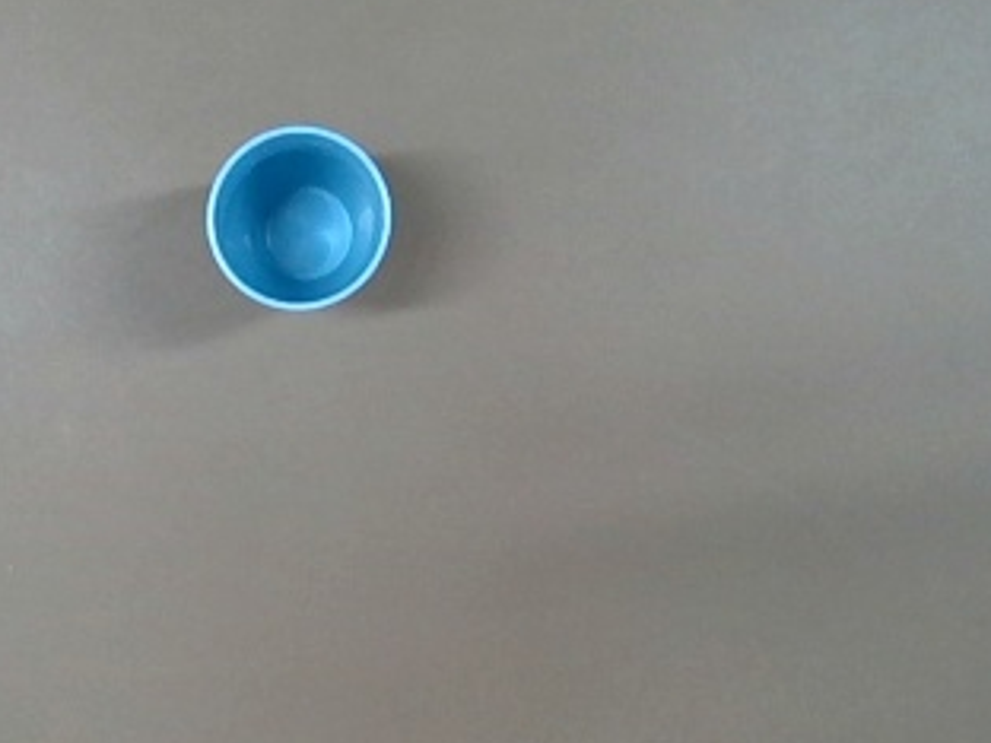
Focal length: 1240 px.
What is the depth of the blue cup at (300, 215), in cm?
58.9
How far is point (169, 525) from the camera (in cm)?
63.6
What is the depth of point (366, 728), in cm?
64.7
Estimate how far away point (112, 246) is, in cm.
62.2
